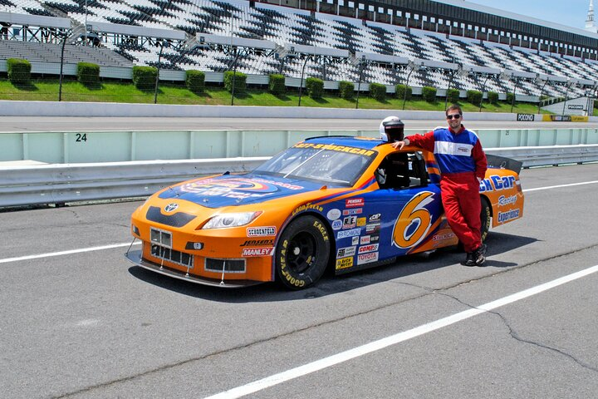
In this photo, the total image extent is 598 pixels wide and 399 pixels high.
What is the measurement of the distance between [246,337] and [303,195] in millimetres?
1732

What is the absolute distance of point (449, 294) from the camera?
6.21 metres

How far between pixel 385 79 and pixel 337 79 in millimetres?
7513

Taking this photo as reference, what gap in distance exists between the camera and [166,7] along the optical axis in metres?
54.1

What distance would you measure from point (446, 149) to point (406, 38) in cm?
7241

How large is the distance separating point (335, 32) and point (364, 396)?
2600 inches

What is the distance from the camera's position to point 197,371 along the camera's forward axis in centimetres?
414

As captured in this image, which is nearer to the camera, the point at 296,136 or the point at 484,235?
the point at 484,235

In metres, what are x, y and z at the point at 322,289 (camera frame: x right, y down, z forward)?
(0.22, 0.86, 6.16)

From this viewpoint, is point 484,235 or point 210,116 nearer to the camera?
point 484,235

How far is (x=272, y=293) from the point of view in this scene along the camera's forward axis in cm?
598

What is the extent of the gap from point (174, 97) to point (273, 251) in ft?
115

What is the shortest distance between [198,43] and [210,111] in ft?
49.3

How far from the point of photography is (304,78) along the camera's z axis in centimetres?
5150

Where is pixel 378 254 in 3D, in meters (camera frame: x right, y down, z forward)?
(0.83, 0.58, 6.78)

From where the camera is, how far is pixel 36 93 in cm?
3284

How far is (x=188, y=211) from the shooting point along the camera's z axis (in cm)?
584

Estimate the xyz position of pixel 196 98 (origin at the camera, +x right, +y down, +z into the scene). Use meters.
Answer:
(-6.51, -6.41, 41.22)

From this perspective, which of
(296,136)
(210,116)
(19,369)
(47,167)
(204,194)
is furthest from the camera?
(210,116)

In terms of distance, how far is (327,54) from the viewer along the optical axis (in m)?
57.3

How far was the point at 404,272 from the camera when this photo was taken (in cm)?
700

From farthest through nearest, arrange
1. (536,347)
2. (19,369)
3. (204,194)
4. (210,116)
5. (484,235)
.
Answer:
(210,116) > (484,235) > (204,194) > (536,347) > (19,369)

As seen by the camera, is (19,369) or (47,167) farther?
(47,167)
